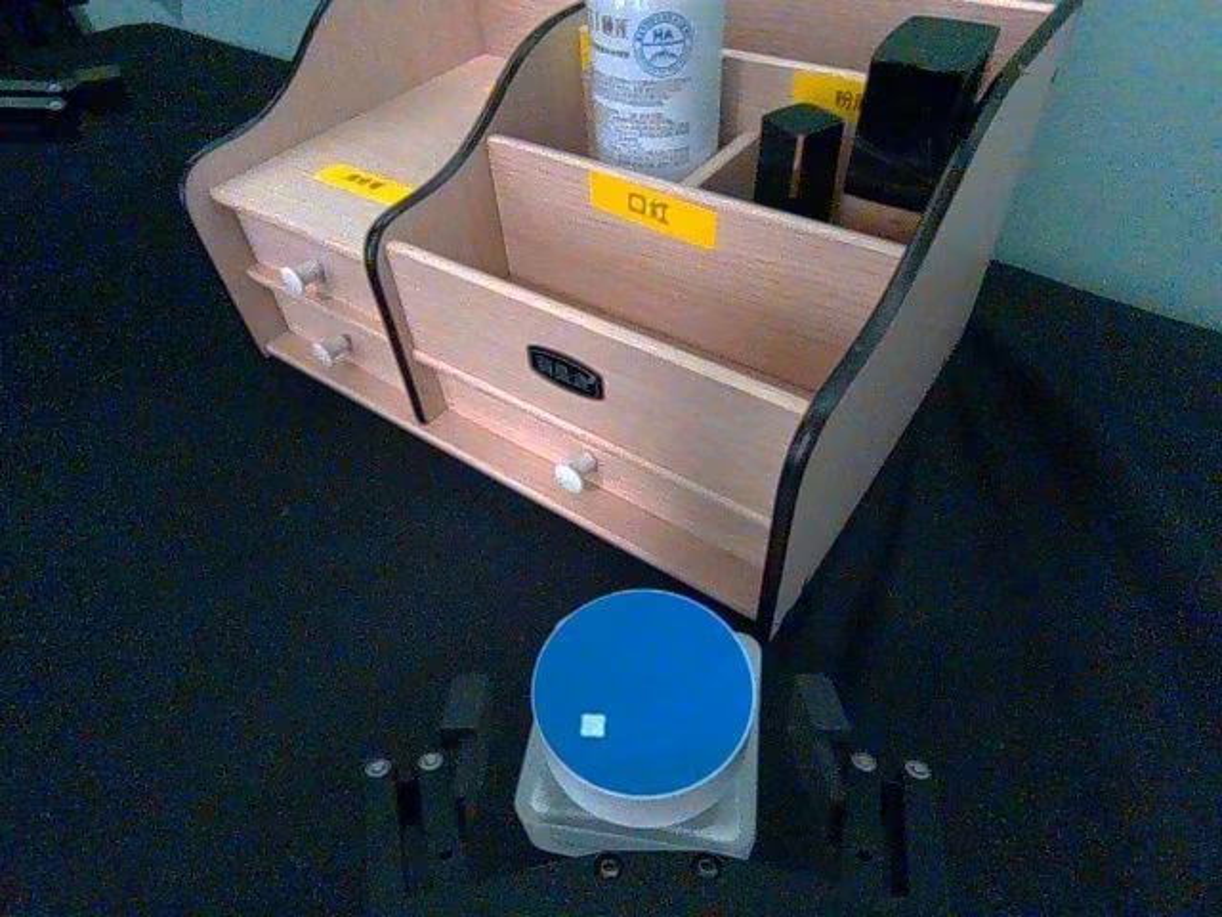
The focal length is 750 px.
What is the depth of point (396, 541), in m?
0.284
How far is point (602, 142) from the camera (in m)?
0.264
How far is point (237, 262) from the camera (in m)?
0.331
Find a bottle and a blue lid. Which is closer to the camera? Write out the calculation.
Bottle: pixel (655, 48), depth ≈ 23.0 cm
Blue lid: pixel (642, 692), depth ≈ 17.6 cm
Depths: 17.6 < 23.0
Answer: blue lid
